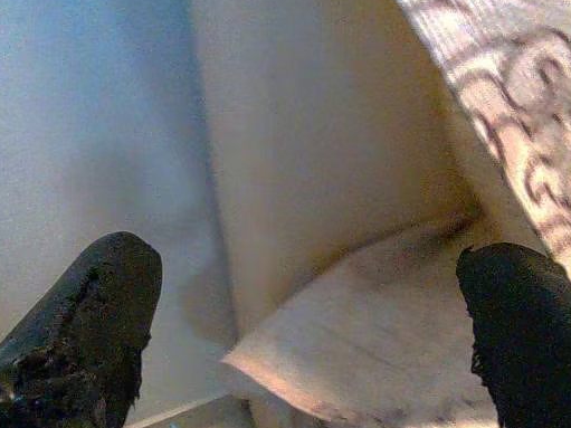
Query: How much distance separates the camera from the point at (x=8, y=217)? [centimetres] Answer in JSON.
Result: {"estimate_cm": 39.8}
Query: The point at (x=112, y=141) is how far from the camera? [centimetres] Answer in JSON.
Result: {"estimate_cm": 38.8}
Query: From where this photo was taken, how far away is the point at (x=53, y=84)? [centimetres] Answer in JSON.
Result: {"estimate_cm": 33.7}
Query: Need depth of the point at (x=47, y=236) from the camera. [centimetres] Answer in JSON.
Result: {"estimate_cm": 42.7}
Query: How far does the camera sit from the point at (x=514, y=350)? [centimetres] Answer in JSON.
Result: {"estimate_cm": 8.2}
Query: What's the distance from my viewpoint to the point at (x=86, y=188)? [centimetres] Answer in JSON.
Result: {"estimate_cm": 40.9}
